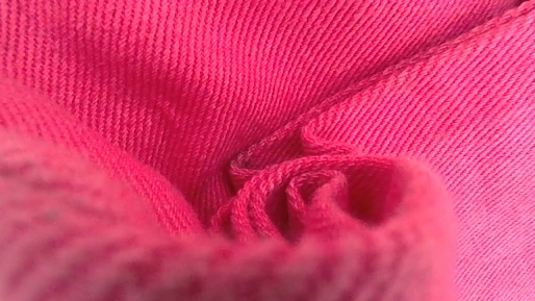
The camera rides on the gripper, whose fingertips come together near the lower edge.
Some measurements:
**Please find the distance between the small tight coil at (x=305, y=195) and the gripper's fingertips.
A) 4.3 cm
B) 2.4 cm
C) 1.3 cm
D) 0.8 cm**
B) 2.4 cm

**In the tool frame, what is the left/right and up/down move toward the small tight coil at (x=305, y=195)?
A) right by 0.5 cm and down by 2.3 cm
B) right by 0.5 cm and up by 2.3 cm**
B) right by 0.5 cm and up by 2.3 cm

